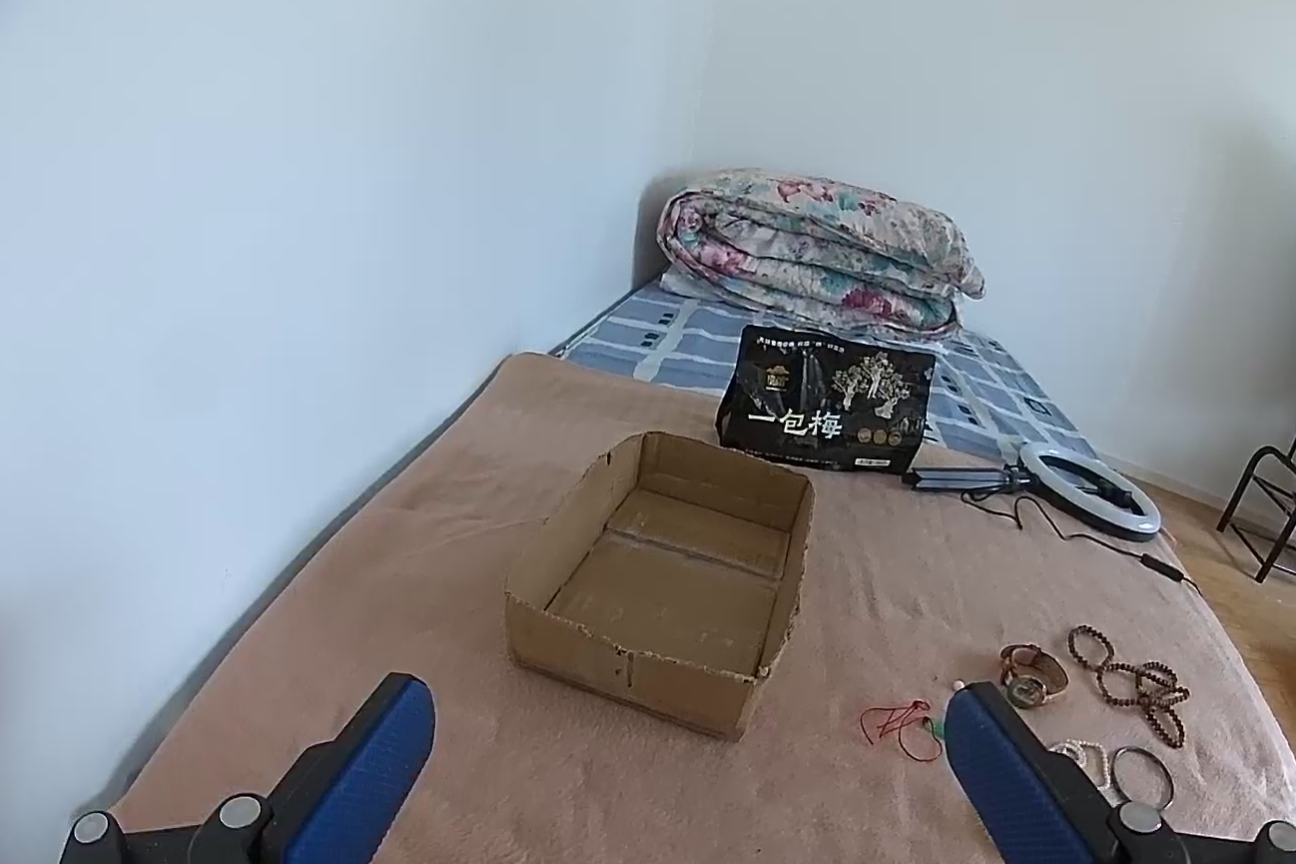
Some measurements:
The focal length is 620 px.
Prompt: I'd like to know the width of the black bag @ (828,411).
Response: around 152mm

Prompt: Could you estimate how far the black bag @ (828,411) is from the camera?
Response: around 674mm

Prompt: how far away is the open cardboard box @ (663,576) from the camera in this shot
Response: around 488mm

